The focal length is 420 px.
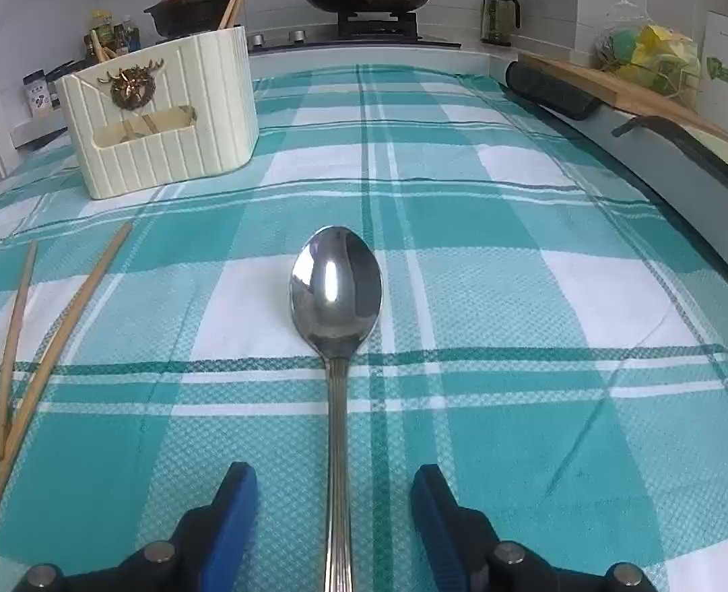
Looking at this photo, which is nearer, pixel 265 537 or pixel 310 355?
pixel 265 537

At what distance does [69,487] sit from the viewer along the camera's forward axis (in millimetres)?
114

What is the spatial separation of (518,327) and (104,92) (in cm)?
34.4

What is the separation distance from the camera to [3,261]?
0.257 metres

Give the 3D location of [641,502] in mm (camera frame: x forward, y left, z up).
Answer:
(110, -102, -68)

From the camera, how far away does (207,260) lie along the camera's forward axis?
0.742 ft

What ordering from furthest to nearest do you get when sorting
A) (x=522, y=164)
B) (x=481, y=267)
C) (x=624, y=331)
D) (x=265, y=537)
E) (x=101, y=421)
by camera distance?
(x=522, y=164) > (x=481, y=267) > (x=624, y=331) > (x=101, y=421) > (x=265, y=537)

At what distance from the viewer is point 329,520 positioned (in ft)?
0.364

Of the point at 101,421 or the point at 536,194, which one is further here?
the point at 536,194

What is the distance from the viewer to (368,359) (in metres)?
0.166

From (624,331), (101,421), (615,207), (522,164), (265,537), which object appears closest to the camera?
(265,537)

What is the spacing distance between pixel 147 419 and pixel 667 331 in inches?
9.97

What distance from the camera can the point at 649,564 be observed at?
0.091 meters

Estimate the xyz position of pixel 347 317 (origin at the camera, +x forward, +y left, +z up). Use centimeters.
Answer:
(16.9, 0.7, -0.9)

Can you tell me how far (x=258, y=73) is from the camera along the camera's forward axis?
27.33 inches

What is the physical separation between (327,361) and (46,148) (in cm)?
79.4

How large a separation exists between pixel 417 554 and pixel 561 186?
302 millimetres

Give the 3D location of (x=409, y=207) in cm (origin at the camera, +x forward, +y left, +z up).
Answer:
(26.8, -3.0, 5.9)

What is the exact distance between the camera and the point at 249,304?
19.5 cm

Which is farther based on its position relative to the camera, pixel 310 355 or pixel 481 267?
pixel 481 267

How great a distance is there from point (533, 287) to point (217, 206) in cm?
21.6

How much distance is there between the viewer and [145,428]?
138 millimetres

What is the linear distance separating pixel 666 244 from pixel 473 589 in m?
0.296
